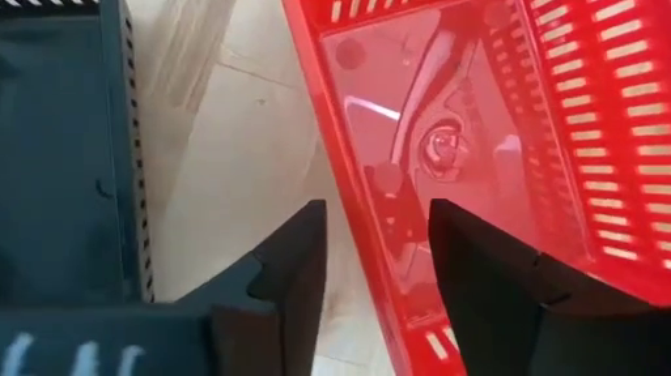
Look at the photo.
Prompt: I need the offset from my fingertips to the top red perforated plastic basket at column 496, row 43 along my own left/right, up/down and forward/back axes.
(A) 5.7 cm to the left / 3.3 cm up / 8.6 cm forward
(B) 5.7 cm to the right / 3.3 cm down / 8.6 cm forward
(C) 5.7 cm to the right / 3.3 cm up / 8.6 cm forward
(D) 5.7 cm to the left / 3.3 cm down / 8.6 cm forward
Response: C

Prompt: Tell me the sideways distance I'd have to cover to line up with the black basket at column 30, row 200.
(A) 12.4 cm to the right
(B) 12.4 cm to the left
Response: B

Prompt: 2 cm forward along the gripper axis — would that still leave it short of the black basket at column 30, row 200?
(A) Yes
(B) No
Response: A

